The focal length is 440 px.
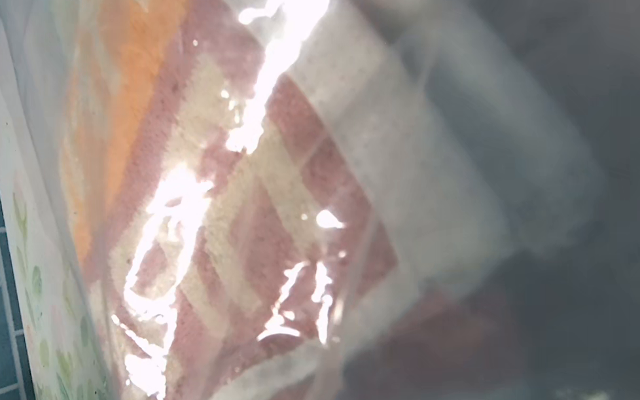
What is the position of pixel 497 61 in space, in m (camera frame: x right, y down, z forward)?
(0.026, -0.019, 0.076)

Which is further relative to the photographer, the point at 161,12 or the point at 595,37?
the point at 161,12

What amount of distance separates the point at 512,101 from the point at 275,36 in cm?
5.0

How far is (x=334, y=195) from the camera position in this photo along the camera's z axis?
9.7 centimetres

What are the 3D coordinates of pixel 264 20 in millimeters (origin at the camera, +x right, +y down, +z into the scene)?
(-13, -37, 101)

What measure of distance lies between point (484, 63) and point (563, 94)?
1.2cm

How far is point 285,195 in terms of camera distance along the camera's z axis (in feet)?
0.35

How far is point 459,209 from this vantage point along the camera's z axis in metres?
0.08

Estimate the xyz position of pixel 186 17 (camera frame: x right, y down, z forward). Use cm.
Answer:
(-3.8, -4.7, 12.1)

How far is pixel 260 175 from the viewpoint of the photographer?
0.360 feet

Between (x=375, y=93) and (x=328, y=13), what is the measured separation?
18mm

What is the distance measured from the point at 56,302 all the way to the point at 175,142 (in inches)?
10.78

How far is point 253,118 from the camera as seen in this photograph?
0.355ft

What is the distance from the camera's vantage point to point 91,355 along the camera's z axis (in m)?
0.28

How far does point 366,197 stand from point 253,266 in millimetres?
42

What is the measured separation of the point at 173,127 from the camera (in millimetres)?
134

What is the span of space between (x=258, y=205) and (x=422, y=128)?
0.05 meters

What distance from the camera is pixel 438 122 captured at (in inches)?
3.21

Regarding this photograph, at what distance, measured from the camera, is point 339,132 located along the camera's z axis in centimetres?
9.3
